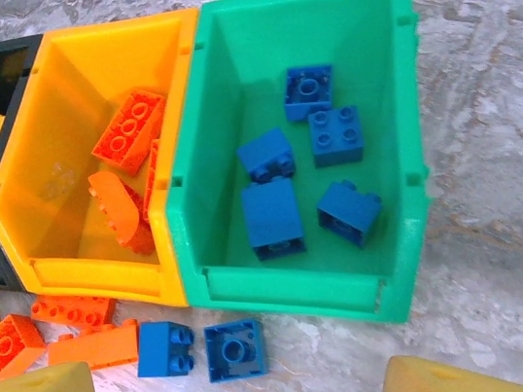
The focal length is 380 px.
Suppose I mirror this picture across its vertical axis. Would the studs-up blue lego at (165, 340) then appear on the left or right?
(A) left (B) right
B

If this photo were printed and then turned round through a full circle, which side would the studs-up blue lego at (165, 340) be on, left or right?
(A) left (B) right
A

